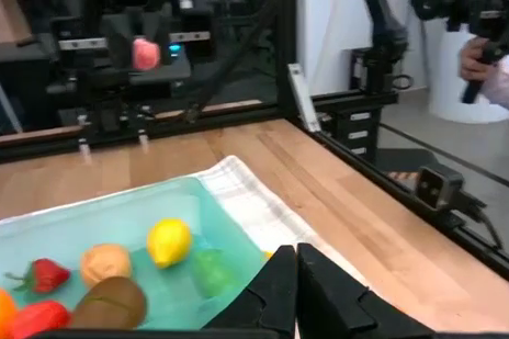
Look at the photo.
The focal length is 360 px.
> Which way is the strawberry at <46, 275> from the hand, and how far along each of the hand's axes?
Options: left: 8 inches, down: 5 inches, forward: 7 inches | right: 8 inches, down: 5 inches, forward: 7 inches | left: 8 inches, up: 5 inches, forward: 7 inches | right: 8 inches, up: 5 inches, forward: 7 inches
left: 8 inches, down: 5 inches, forward: 7 inches
